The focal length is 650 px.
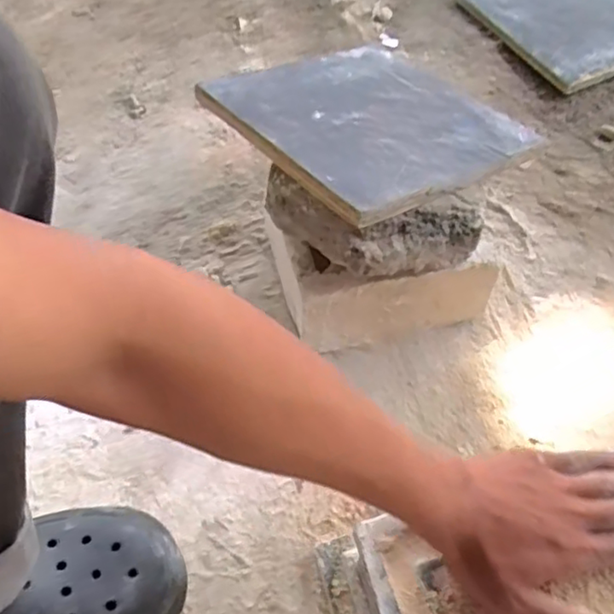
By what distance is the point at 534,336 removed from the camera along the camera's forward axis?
26.77 inches

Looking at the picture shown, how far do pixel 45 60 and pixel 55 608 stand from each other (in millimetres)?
759

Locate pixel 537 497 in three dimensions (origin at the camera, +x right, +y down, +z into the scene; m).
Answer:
(0.146, 0.121, 0.413)

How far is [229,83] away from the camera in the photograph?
2.079 feet

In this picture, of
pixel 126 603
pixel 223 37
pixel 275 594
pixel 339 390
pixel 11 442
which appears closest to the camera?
pixel 339 390

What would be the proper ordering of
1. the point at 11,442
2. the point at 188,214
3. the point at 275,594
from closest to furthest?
1. the point at 11,442
2. the point at 275,594
3. the point at 188,214

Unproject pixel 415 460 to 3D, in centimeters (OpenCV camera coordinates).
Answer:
(6.0, 8.4, 35.8)

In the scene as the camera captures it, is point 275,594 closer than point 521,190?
Yes

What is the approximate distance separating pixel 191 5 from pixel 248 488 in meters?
0.743

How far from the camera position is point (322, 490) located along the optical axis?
1.913 feet

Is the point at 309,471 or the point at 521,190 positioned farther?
the point at 521,190

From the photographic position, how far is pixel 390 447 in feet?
1.128

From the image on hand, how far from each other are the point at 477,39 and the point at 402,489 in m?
0.764

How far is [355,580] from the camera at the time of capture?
0.525 m

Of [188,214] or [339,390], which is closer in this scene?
[339,390]

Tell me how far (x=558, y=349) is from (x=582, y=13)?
0.553 meters

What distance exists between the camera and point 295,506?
1.893ft

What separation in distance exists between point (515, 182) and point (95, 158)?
521 mm

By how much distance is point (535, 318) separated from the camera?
0.690 metres

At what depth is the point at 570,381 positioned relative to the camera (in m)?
0.651

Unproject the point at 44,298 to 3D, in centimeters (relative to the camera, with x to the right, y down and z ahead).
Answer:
(-8.9, -0.3, 22.2)

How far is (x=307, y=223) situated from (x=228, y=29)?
50.4cm

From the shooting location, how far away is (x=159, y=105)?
33.93 inches
